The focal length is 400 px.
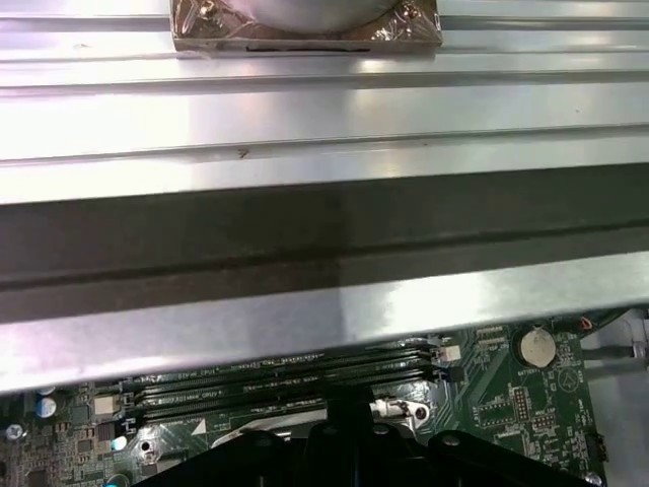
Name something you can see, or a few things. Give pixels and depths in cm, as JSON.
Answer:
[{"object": "bright metal case wall", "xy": [305, 325], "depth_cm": 4.5}, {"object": "round coin battery", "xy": [534, 348], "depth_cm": 20.6}]

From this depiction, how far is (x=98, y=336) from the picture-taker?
0.04 metres

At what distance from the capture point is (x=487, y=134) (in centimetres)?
25.2

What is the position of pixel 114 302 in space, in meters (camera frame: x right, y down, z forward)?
(-0.022, 0.006, 0.042)

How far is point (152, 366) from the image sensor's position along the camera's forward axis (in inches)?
1.64

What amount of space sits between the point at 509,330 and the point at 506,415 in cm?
4.3

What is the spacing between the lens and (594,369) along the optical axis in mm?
233

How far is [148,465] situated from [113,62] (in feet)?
0.66

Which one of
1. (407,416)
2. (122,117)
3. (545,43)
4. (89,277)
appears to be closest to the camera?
(89,277)

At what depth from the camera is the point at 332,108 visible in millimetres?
234

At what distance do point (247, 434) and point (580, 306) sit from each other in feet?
0.29

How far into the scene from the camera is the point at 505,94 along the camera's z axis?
25.2 cm

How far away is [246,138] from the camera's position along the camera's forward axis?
22.6cm

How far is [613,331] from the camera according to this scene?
0.24 metres

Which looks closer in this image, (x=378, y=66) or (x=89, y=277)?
(x=89, y=277)

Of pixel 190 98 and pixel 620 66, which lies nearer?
pixel 190 98

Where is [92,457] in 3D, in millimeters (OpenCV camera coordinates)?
(-99, 90, 172)

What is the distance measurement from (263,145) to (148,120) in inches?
2.45
